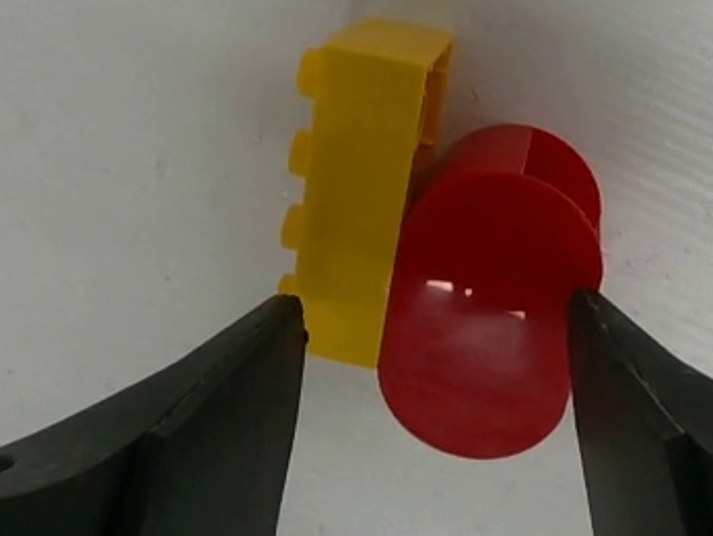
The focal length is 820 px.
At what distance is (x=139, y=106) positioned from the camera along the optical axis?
191 millimetres

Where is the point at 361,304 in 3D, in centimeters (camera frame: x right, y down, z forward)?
(0.1, 0.7, 15.4)

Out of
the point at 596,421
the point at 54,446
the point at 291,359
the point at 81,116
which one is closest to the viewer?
the point at 54,446

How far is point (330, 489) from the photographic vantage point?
0.227 meters

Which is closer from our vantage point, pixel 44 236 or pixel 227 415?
pixel 227 415

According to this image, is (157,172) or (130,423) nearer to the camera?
(130,423)

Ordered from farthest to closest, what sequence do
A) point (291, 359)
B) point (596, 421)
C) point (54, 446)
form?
point (291, 359), point (596, 421), point (54, 446)

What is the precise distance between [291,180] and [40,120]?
0.204 feet

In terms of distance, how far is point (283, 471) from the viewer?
0.136m

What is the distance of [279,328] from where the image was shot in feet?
0.435

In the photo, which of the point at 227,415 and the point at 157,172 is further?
the point at 157,172

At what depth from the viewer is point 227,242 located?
0.201m

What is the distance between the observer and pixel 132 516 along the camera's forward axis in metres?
0.078

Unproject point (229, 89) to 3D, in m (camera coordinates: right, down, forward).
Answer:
(-0.028, -0.040, 0.183)

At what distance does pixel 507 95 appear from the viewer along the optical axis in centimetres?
16.7

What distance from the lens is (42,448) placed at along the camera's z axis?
8.7cm

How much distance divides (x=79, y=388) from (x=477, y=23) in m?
0.146

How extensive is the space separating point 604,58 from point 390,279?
0.063m

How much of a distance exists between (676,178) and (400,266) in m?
0.065

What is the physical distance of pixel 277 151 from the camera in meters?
0.187

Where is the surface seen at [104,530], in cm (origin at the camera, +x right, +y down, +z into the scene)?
(-2.1, 2.2, 7.3)

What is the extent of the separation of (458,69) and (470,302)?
52mm
